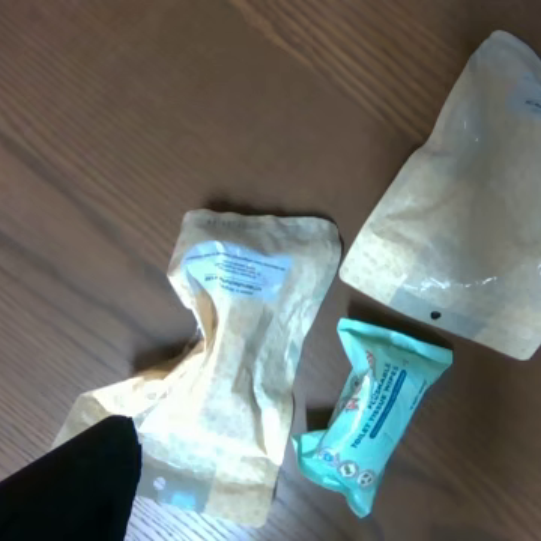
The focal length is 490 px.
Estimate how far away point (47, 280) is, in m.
0.369
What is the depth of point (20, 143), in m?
0.371
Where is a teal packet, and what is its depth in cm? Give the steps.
Position in the image: (344, 453)
Edges: (317, 483), (399, 334)
Apparent size = √((399 - 317)² + (483 - 334)²) = 170 px
Physical size ≈ 11.8 cm
Depth = focal length · physical size / apparent size = 490 · 11.8 / 170 = 34.0 cm
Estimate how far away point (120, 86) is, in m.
0.372
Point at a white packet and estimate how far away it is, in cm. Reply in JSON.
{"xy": [534, 143], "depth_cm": 32.3}
